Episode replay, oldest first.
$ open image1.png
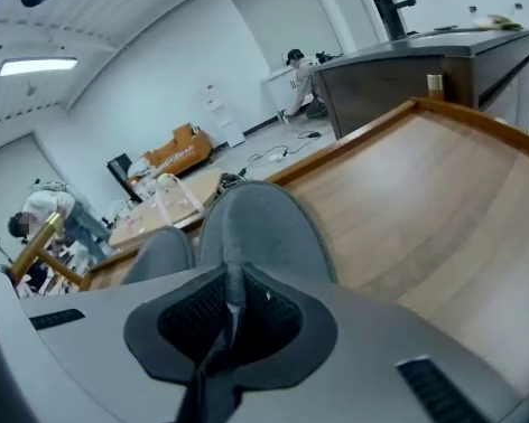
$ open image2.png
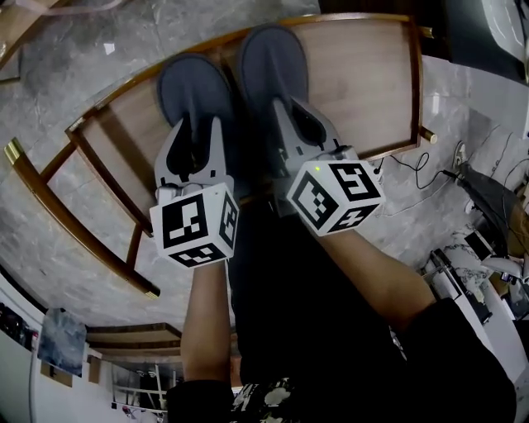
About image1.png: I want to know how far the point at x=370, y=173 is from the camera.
0.5ft

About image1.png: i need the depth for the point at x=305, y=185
0.6ft

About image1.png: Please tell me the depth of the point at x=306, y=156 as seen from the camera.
5.0ft

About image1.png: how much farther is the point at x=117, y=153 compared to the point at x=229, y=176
4.2ft

